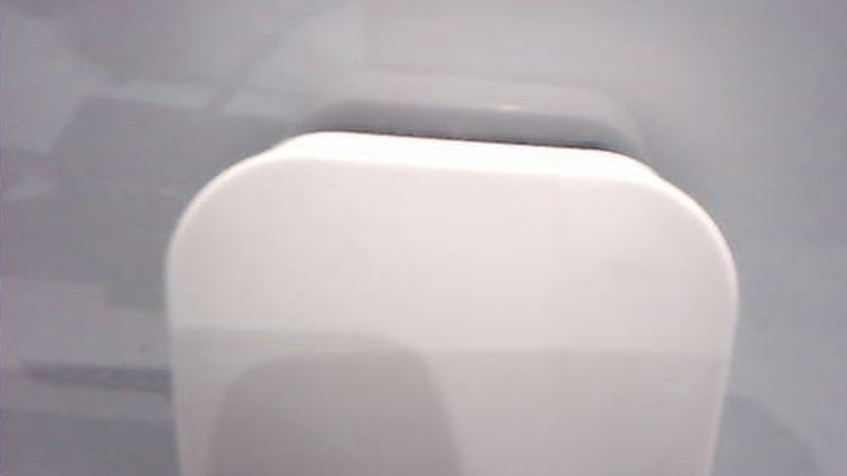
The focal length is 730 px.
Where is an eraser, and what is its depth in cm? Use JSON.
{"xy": [454, 391], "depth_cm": 7.9}
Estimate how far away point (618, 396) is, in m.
0.08
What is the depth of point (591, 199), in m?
0.07
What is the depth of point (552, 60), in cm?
9.9
